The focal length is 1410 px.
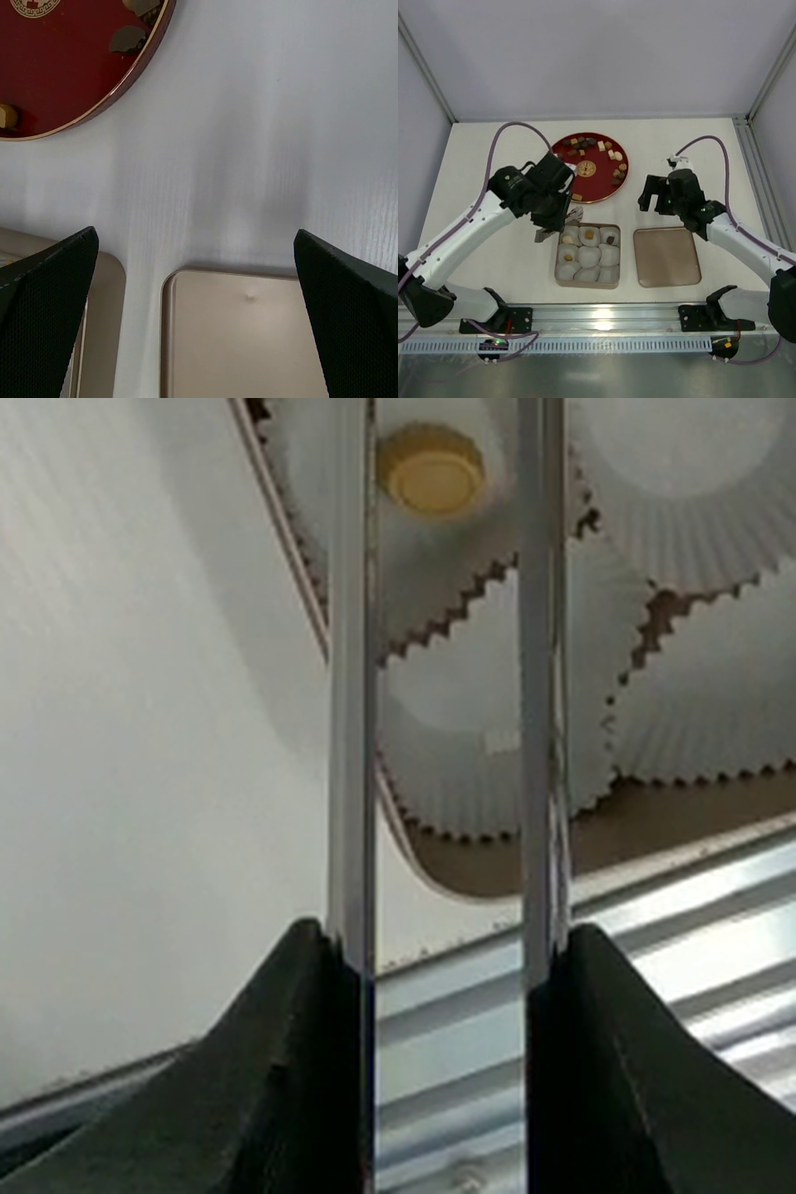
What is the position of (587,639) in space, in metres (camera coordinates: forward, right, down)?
(0.320, 0.044, -0.036)

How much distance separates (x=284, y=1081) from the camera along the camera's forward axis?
0.101 m

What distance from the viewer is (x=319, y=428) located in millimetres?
291

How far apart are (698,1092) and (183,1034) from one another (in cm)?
31.8

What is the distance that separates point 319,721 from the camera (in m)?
0.355

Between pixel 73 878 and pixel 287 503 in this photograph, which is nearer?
pixel 287 503

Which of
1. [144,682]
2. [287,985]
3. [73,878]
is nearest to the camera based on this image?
[287,985]

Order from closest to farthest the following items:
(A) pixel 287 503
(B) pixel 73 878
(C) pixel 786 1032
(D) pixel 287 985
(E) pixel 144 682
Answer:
1. (D) pixel 287 985
2. (A) pixel 287 503
3. (E) pixel 144 682
4. (B) pixel 73 878
5. (C) pixel 786 1032

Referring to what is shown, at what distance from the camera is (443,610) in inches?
12.03

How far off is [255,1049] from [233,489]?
0.238m

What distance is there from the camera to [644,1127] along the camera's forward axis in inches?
3.54

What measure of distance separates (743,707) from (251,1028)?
0.782 feet

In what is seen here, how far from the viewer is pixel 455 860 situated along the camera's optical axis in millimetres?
329

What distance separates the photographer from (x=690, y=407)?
1.023ft

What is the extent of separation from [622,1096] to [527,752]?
0.744ft

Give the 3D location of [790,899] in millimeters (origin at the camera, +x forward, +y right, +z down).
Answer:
(390, 111, 29)

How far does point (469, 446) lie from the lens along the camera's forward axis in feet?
1.014

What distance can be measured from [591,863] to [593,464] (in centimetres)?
9.1

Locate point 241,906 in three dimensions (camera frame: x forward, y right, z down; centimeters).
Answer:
(38.1, -4.2, 3.0)

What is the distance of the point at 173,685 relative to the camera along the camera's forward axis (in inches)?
13.73

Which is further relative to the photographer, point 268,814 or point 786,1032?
point 786,1032

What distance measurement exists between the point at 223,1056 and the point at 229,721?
0.826 feet
